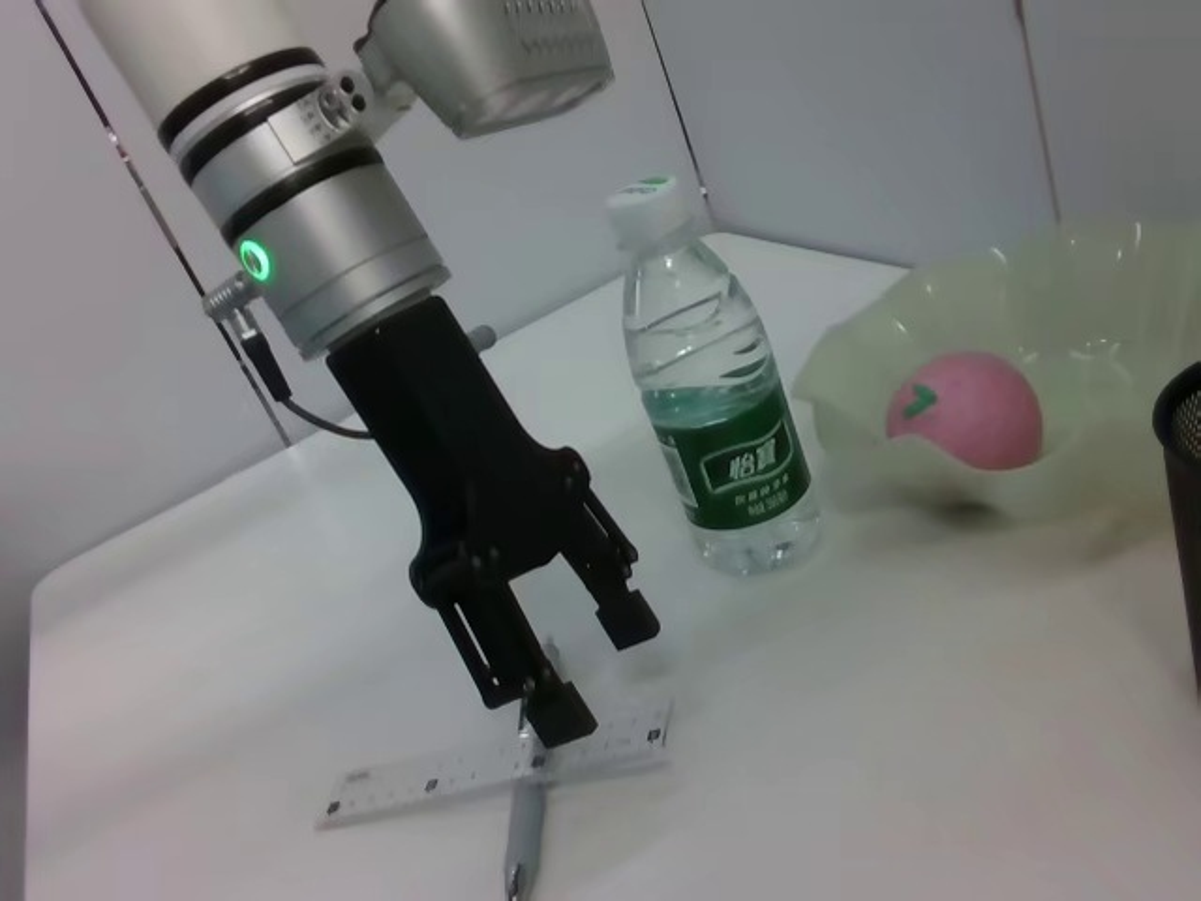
In reality, the bottle is 2.3 in wide.
The pink peach has a width of 2.3 in.
Physically, the bottle is about 7.1 in in length.
Between the pale green fruit plate and the bottle, the greater distance from the camera belongs to the pale green fruit plate.
